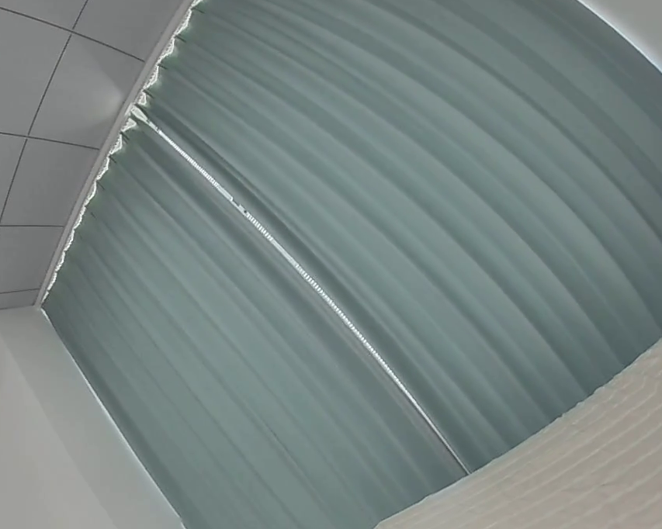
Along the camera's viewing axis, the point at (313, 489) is 1.81 metres out.
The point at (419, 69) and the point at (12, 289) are 2.79 metres apart.
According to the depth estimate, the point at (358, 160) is 1.79 metres from the camera.
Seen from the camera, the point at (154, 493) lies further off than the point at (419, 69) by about 0.39 metres.
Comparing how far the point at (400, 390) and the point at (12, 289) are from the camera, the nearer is the point at (400, 390).
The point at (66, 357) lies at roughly 2.42 metres from the camera.
